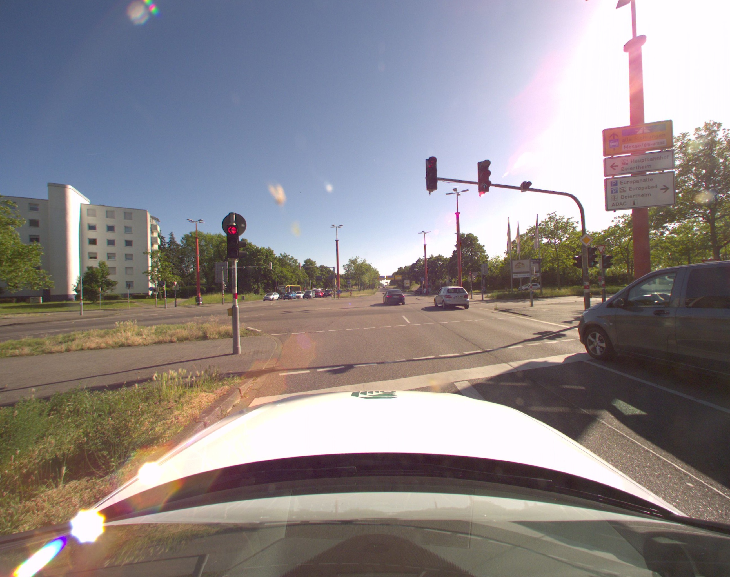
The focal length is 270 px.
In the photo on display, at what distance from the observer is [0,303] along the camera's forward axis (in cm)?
4351

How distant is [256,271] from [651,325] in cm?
6600

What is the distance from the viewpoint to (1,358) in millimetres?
7264

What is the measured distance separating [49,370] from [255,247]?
6433 cm

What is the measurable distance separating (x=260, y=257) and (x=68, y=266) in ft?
104

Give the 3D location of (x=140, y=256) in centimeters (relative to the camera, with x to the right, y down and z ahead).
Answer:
(-4745, -619, 5636)

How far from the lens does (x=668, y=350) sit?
4.31m

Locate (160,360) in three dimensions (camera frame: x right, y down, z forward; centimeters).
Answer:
(-490, 169, 637)

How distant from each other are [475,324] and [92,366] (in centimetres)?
1175

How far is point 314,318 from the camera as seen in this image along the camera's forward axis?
14.8 meters

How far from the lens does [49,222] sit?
47.2 meters

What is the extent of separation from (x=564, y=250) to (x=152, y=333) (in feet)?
138

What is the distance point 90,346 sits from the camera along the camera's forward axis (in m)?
8.21

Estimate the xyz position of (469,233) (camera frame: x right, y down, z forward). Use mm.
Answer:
(24316, -13012, 66928)

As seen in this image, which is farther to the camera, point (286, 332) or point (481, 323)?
point (481, 323)

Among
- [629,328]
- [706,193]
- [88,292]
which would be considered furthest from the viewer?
[88,292]

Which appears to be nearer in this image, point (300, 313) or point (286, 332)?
point (286, 332)

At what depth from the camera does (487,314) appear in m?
14.9

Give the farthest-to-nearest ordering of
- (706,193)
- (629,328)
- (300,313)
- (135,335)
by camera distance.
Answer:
(706,193), (300,313), (135,335), (629,328)

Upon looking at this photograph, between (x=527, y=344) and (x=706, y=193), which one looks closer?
(x=527, y=344)

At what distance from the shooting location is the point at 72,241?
160ft

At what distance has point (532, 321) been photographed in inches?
474

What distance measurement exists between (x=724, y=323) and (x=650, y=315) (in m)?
0.99
